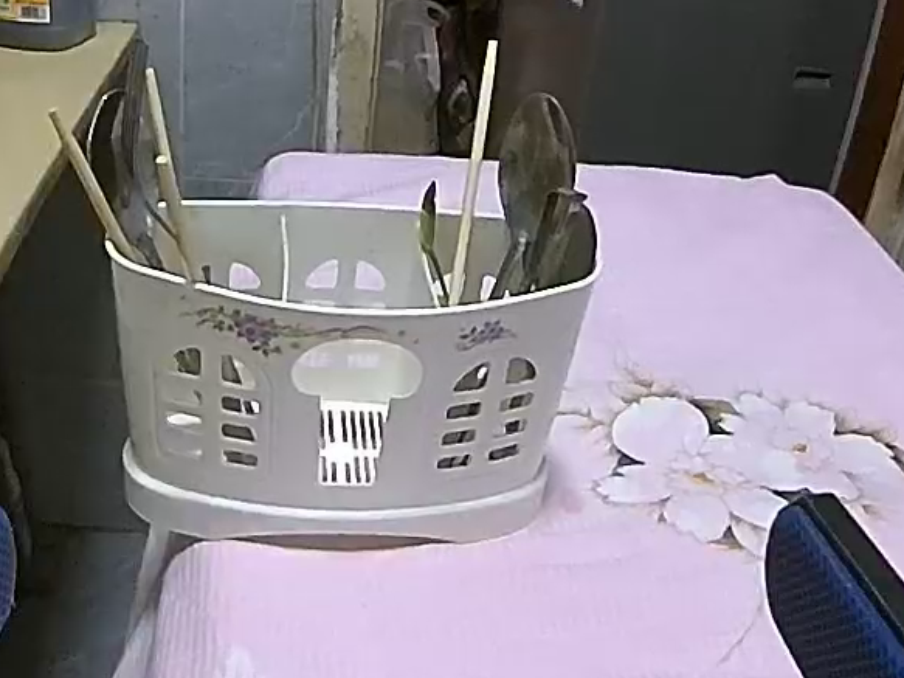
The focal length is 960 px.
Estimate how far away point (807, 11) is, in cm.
139.1
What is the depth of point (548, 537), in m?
0.408
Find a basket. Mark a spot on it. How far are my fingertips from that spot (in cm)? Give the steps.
Where the fingertips would meet: pixel (390, 484), depth ≈ 13.1 cm
Basket: pixel (307, 396), depth ≈ 35.1 cm
Forward = object depth - fingertip depth = 35.1 - 13.1 = 22.0 cm
Right of the fingertips ≈ -3.1 cm
Down from the fingertips ≈ 2.5 cm
Straight-line distance = sqrt(forward^2 + right^2 + down^2) = sqrt(22.0^2 + (-3.1)^2 + 2.5^2) = 22.4 cm
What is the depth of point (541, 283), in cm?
38.4
